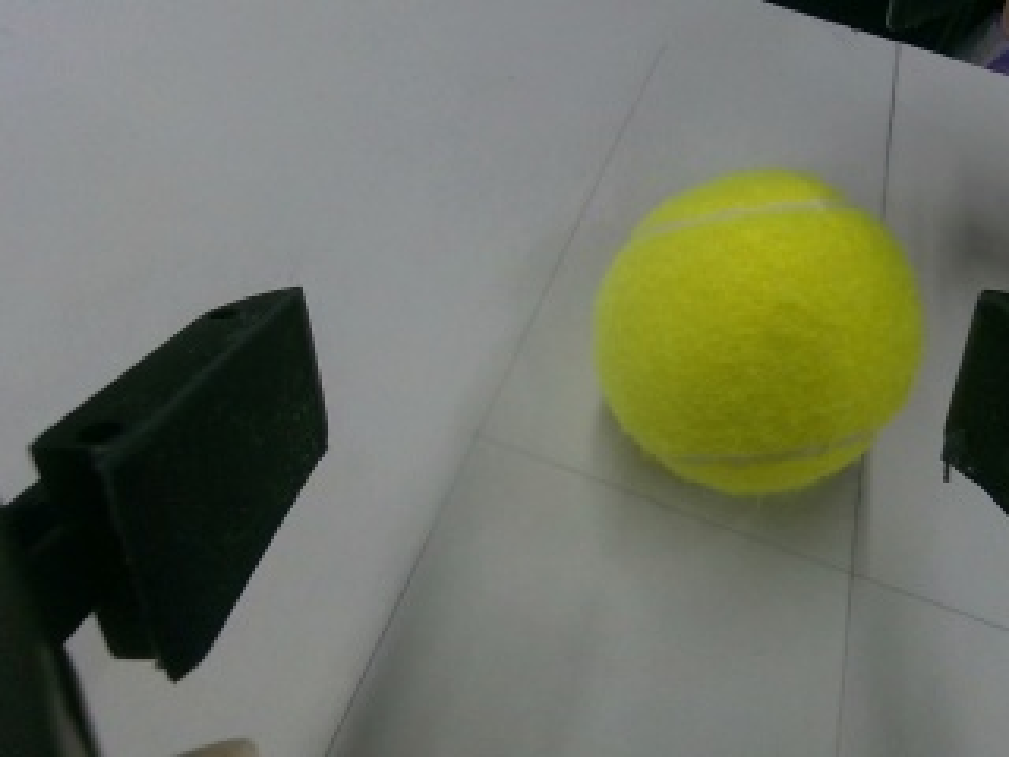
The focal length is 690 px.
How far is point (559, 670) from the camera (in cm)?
13.4
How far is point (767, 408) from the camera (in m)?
0.12
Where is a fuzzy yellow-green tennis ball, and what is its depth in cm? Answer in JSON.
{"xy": [758, 301], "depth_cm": 11.6}
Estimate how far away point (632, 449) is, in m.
0.17
